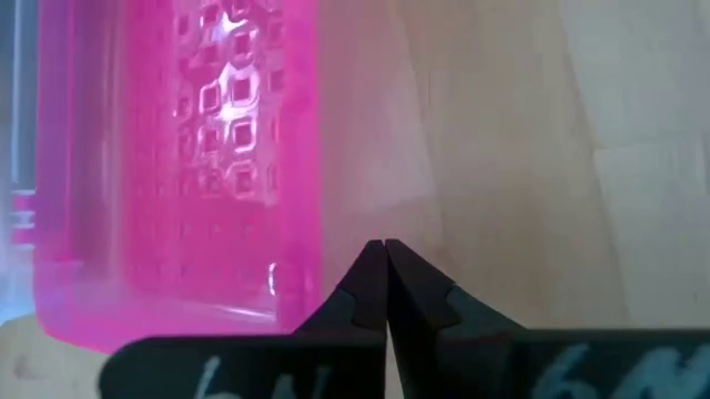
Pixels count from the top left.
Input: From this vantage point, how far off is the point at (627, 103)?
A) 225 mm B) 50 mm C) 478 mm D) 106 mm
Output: D)
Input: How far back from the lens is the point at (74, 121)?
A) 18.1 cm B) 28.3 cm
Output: A)
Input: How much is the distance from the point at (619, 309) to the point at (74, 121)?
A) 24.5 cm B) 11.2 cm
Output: A)
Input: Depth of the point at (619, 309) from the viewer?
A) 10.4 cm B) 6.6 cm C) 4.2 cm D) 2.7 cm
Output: A)
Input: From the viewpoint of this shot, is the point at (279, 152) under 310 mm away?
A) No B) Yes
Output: B)
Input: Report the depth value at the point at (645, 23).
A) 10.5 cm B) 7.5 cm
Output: A)
